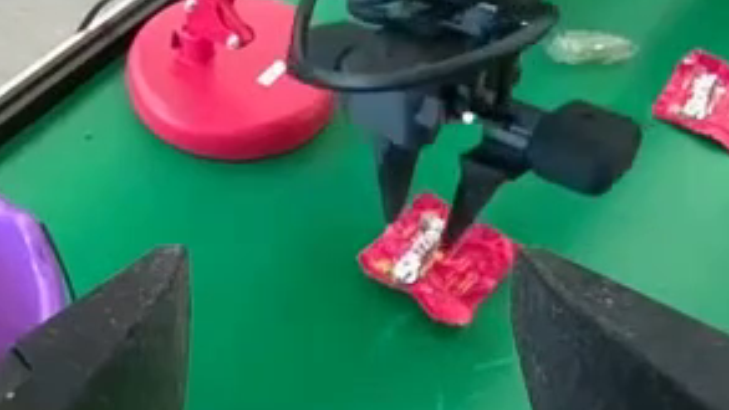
Q1. please estimate depth for the spot at (18, 381)
Use centimeters. Return JSON.
A1. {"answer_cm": 6.6}

Q2. Which is nearer in depth, the spot at (406, 21) or the spot at (103, 31)? Return JSON.
A2. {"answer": "spot at (406, 21)"}

Q3. What's the distance from my viewpoint to the spot at (580, 16)? Use centimeters. Return JSON.
A3. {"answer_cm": 66.8}

Q4. Find the real distance, not the image one, between the spot at (580, 16) and the spot at (103, 31). Use centimeters. Return JSON.
A4. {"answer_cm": 38.1}

Q5. camera to the spot at (725, 13) distance pls
Use centimeters. Return JSON.
A5. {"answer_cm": 69.7}

